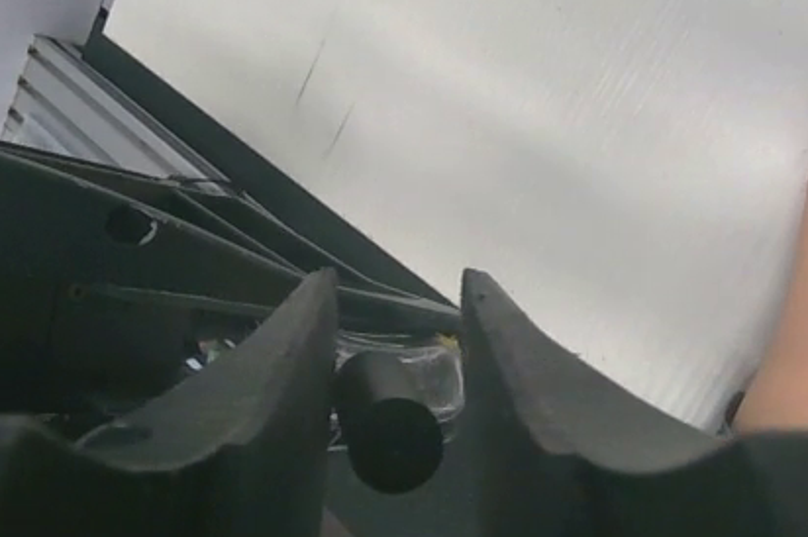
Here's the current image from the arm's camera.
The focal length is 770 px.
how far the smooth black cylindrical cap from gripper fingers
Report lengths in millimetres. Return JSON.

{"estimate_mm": 33}

